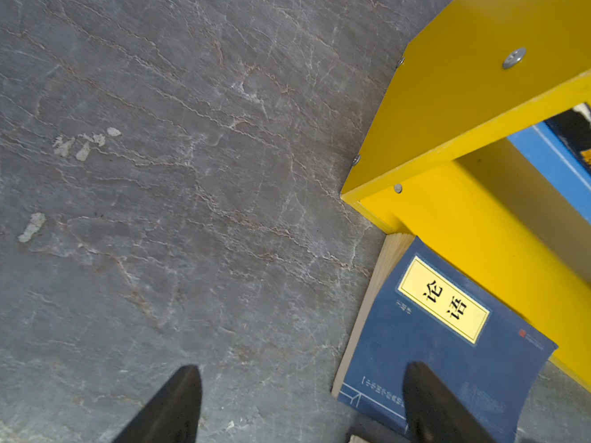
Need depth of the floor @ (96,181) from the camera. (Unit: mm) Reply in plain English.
The distance between the lens and the floor @ (96,181) is 186 mm.

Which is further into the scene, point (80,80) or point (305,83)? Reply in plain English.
When point (80,80) and point (305,83) are compared by camera distance, the farther is point (305,83).

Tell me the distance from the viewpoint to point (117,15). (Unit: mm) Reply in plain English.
The z-distance from the camera to point (117,15) is 207 mm.

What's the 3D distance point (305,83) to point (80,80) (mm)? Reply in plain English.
The distance of point (305,83) from point (80,80) is about 167 mm.

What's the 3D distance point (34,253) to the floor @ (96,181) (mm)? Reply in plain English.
The direct distance between point (34,253) and the floor @ (96,181) works out to 49 mm.

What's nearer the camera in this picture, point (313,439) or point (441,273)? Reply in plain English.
Checking point (313,439) against point (441,273), the one with less depth is point (313,439).

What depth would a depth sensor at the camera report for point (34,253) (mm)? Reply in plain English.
From the look of it, point (34,253) is 168 mm from the camera.

